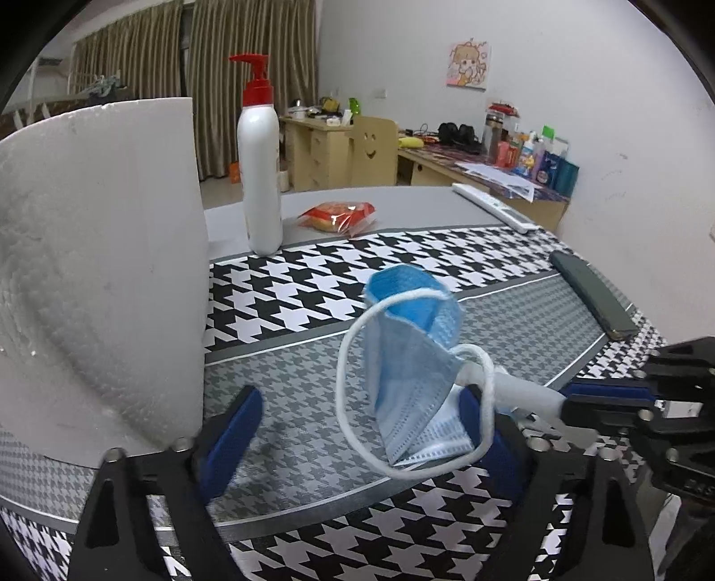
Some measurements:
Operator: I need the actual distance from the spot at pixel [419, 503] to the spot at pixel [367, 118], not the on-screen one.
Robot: 118.3 centimeters
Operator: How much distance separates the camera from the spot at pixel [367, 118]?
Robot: 91.2 centimeters
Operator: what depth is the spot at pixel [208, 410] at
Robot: 13.8 centimeters
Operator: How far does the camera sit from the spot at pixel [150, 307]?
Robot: 9.0 centimeters
